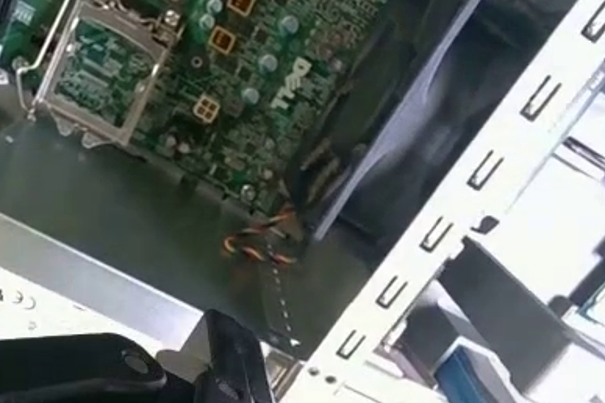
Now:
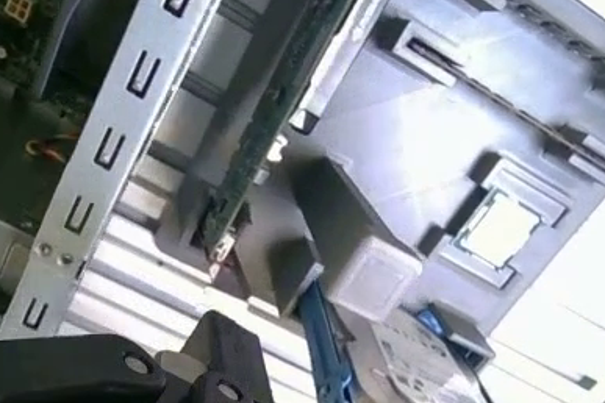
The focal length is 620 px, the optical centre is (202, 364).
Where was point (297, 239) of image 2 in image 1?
[431, 308]
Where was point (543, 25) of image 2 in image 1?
out of view
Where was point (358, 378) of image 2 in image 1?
out of view
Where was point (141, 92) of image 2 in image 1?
[430, 249]
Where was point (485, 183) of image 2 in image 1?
out of view
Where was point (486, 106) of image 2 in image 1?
out of view
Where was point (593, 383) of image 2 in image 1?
out of view
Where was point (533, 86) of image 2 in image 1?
out of view
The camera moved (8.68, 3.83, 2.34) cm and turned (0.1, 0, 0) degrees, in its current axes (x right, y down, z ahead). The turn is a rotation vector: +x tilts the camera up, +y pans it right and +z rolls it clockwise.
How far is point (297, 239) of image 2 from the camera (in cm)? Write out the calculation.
Same point in image 1: (431, 308)
Lens distortion: small
With the camera's turn undone = (431, 308) rotated by (-0.1, 0, 0) degrees = (431, 309)
Disparity in x = 431 − 297 = 134 px
Pixels from centre = 431 − 202 = 229 px
Depth = (focal length × move right − pixels from centre × move ahead) ÷ disparity = (620 × 8.68 − 229 × 2.34) ÷ 134 = (5381.6 − 535.86) ÷ 134 = 4845.74 ÷ 134 = 36.2 cm
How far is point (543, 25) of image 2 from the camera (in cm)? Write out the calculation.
Same point in image 1: out of view, so can't triangulate
Estimated depth ≈ 29.9 cm
